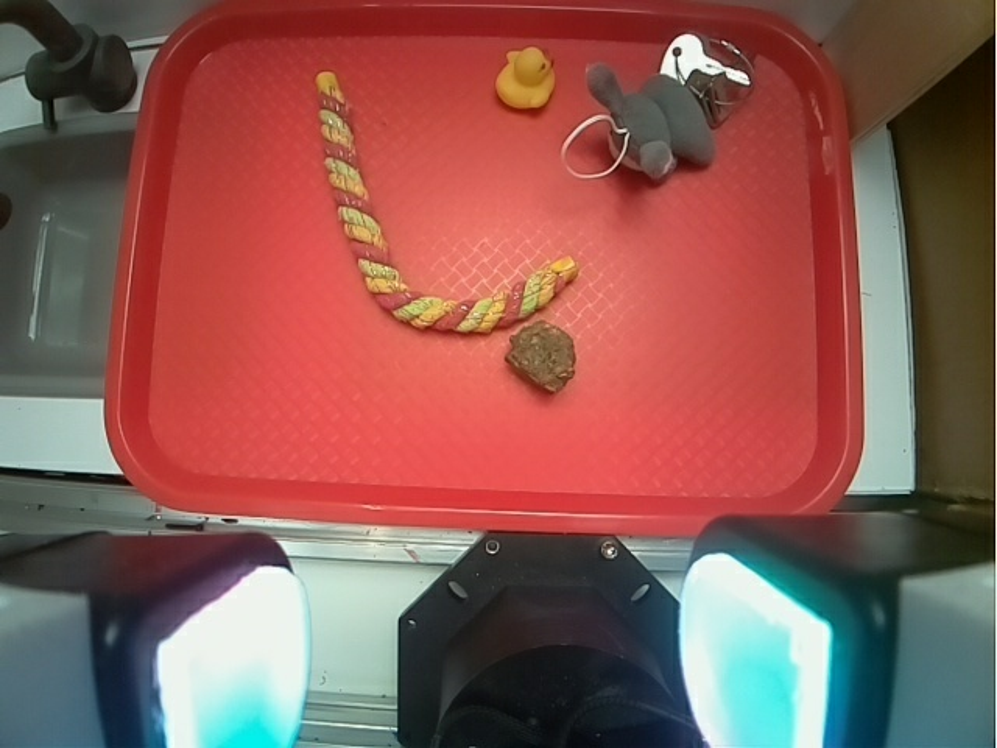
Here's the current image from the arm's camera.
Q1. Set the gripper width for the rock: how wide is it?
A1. 36 millimetres.

